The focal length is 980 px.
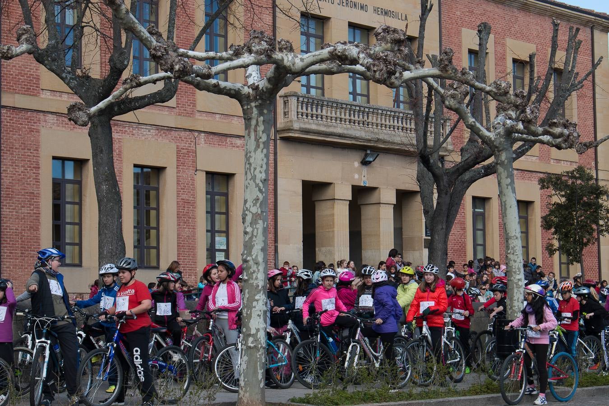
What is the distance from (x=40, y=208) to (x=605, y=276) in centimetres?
2279

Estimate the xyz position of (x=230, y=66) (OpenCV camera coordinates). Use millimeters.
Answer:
(-835, -1536, 11031)

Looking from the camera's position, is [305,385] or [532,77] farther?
[532,77]

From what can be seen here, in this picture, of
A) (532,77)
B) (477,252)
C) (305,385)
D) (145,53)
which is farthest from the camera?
(477,252)

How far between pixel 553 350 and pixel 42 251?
25.4 ft

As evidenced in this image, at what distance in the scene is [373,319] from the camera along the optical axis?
47.2 ft

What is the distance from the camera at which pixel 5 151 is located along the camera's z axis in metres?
22.8

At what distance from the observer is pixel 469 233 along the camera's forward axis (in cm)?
3325

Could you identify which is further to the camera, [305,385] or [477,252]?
[477,252]

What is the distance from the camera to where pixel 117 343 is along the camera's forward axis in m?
11.7

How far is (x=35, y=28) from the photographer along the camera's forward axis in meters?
23.3

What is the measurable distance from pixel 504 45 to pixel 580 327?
60.6 feet

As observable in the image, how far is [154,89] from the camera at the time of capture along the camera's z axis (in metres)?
25.1

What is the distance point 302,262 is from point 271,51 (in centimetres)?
1889

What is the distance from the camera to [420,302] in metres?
15.4

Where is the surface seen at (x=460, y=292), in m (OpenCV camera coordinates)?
(2.75, 1.58, 17.25)

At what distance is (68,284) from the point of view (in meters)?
23.5

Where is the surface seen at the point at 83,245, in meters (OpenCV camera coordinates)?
(-5.39, 1.03, 23.92)

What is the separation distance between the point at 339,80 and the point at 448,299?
523 inches

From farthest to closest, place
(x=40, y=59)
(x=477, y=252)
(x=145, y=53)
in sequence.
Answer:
(x=477, y=252), (x=145, y=53), (x=40, y=59)

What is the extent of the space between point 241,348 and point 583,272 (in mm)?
26136

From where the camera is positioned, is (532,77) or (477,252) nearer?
(532,77)

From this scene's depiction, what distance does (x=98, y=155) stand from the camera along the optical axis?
17.3m
